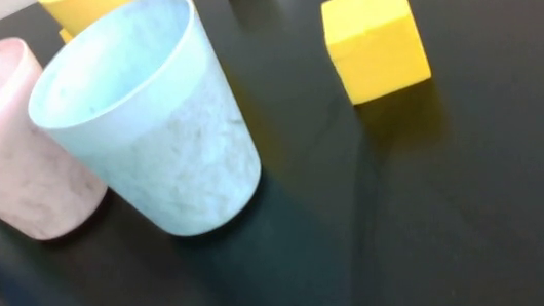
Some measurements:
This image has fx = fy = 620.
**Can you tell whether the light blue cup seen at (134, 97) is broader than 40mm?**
Yes

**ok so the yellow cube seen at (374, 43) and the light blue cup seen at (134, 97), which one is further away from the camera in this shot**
The yellow cube is further.

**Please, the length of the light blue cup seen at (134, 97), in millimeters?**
Approximately 94mm.

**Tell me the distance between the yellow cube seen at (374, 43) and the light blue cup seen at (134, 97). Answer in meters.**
Roughly 0.097m in a straight line.

